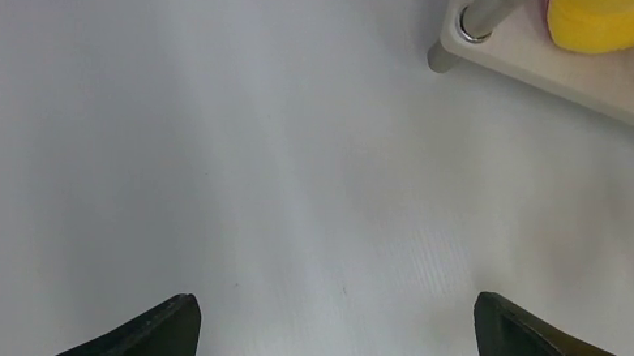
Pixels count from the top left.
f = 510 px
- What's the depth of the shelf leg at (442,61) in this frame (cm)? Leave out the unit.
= 42.8
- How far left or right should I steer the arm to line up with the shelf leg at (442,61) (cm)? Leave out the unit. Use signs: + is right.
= +9.0
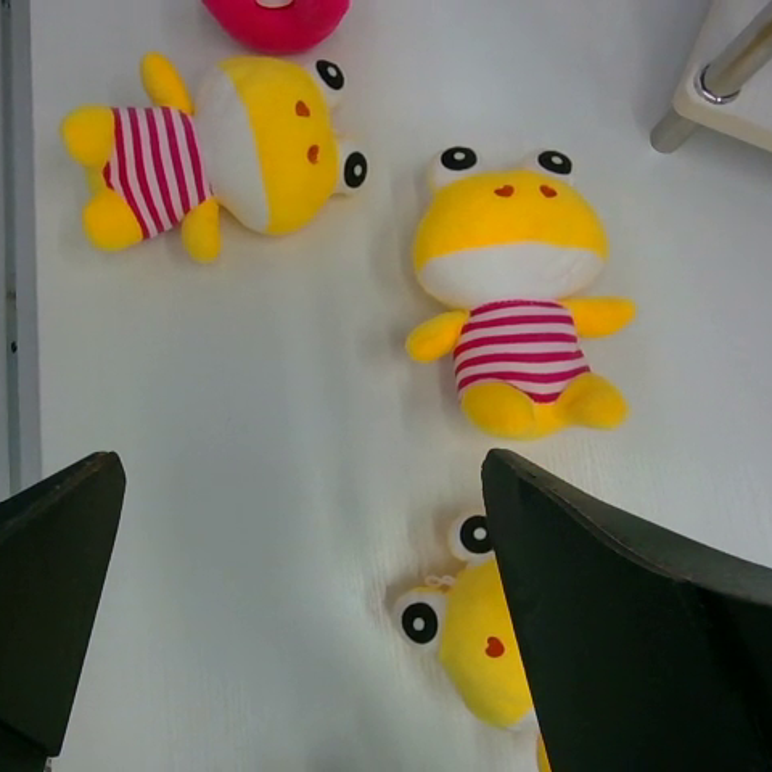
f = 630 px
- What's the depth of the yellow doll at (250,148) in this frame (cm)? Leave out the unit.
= 40.2
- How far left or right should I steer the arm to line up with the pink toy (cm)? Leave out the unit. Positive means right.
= -1.8
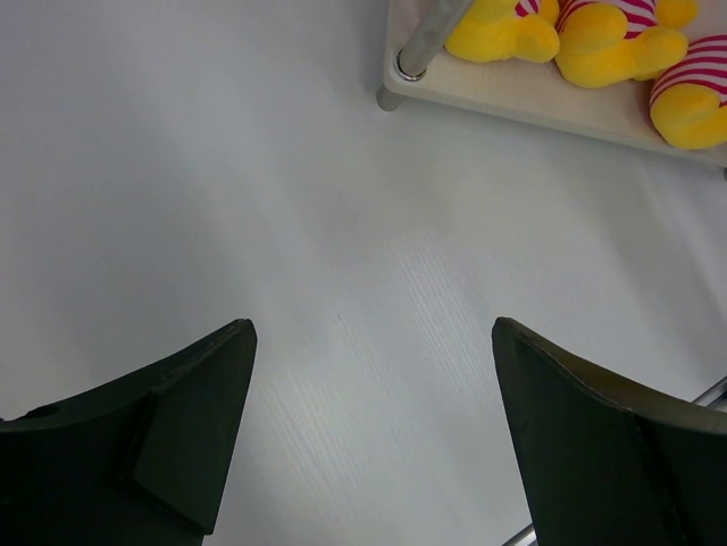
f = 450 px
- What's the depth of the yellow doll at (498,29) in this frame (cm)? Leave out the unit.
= 34.3
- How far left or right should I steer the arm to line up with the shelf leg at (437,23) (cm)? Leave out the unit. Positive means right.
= +4.5
